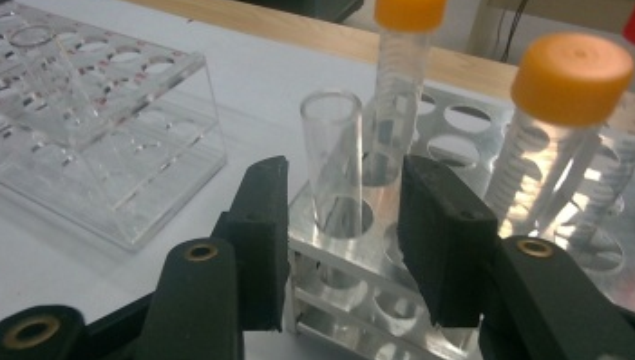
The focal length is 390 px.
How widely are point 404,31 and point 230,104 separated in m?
0.20

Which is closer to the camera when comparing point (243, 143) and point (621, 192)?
point (621, 192)

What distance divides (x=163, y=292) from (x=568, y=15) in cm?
148.1

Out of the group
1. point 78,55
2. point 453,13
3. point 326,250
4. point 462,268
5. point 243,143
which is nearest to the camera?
point 462,268

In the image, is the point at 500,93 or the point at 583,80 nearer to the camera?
the point at 583,80

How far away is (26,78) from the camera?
187mm

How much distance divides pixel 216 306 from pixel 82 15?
0.45 metres

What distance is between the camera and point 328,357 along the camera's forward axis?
16.5 cm

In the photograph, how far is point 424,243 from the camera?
0.08 metres

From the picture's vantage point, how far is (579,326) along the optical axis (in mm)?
50

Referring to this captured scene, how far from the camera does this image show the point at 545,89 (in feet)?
0.27

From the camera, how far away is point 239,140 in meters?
0.27

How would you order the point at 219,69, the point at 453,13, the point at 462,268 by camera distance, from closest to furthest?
the point at 462,268, the point at 219,69, the point at 453,13

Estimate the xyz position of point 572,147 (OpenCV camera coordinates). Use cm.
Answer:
(5.8, -0.7, 8.9)

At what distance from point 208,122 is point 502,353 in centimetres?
19.5

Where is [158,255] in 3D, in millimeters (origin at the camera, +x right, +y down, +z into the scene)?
(-82, 39, 200)

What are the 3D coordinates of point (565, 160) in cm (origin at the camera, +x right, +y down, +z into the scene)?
(5.9, -0.5, 9.3)

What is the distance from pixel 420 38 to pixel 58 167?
0.19 m

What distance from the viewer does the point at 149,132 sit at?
22.6 centimetres

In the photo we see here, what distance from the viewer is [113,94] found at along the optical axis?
0.18 meters

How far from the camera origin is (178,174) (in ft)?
0.75

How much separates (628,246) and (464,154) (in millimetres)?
57

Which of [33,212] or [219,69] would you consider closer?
[33,212]
